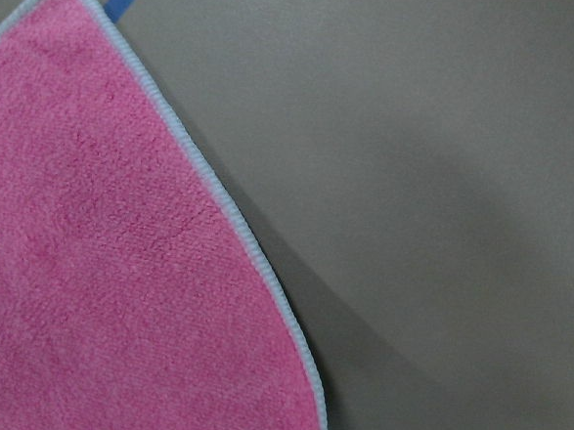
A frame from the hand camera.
[request] Is the camera more than 9.5 cm away from the spot at (56, 322)?
[reply] yes
[request] the depth at the spot at (550, 45)?
[reply] around 16.2 cm
[request] Quick one: the spot at (332, 291) or the spot at (28, 283), which is farther out from the camera?
[reply] the spot at (28, 283)
[request] Let me know the depth of the spot at (76, 159).
[reply] around 20.4 cm
